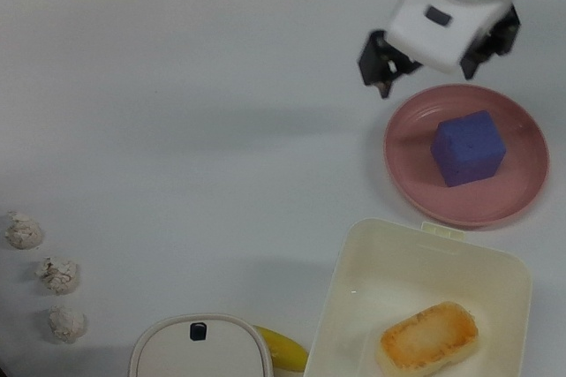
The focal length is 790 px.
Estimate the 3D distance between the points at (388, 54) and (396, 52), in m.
0.043
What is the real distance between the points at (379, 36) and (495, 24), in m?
0.113
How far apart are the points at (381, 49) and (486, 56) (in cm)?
12.7
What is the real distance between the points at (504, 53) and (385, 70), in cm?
12.2
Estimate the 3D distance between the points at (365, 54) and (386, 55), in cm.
3.9
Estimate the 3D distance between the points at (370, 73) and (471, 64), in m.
0.122
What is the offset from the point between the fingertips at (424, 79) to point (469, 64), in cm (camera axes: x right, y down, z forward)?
4.3, -1.2, -2.0
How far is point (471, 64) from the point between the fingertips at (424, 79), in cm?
5.1
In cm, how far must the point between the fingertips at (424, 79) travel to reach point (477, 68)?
5.5
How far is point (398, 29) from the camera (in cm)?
63.7
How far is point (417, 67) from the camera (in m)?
0.767
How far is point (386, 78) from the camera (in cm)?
78.5
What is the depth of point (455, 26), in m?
0.629
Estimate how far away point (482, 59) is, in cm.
79.5
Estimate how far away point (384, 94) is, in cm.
82.6
